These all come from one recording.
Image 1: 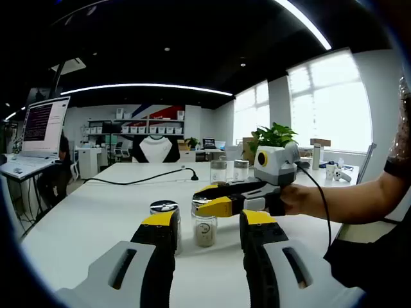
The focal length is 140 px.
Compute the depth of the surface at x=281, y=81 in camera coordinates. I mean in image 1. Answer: ~2.51 m
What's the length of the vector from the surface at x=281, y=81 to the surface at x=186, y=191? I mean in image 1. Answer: ~3.23 m
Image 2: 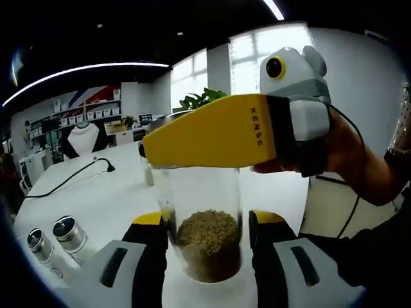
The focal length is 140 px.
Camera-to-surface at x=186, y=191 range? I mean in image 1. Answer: ~0.50 m
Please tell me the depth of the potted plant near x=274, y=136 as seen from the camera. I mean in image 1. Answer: ~0.94 m
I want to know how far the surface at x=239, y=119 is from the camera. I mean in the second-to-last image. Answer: ~4.29 m
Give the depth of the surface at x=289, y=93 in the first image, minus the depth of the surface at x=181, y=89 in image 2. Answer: -1.27 m
